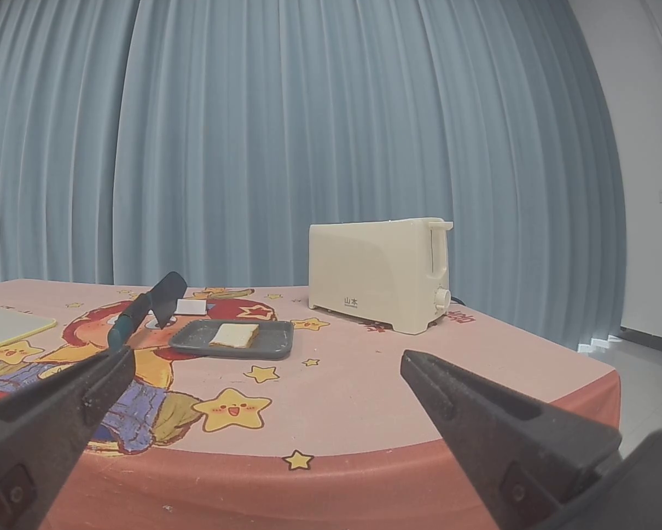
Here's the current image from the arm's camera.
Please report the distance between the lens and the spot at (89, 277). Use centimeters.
106.9 centimeters.

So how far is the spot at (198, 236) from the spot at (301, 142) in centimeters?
61.5 centimeters.

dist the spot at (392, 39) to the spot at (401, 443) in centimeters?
163.2 centimeters.

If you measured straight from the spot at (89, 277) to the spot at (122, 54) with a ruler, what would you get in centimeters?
116.6 centimeters.

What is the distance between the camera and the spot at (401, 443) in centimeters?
19.6 centimeters.

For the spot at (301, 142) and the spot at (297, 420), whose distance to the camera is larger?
The spot at (301, 142).

